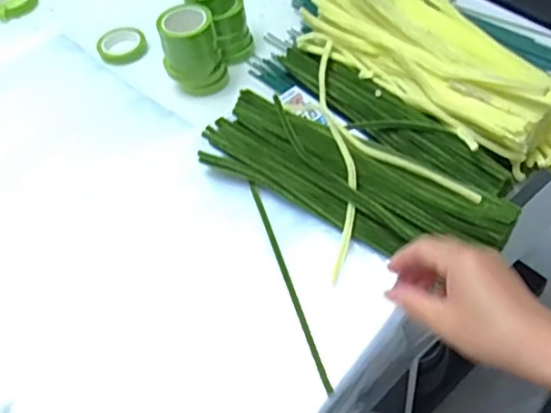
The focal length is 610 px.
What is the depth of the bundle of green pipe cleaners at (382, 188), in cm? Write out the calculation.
Endpoints: (214, 122), (504, 245)
Actual size ≈ 30.2 cm
Size in pixels = sqrt((504 - 214)^2 + (245 - 122)^2) = 315 px
Distance = focal length * actual size / size in pixels = 610 * 30.2 / 315 = 58.5 cm
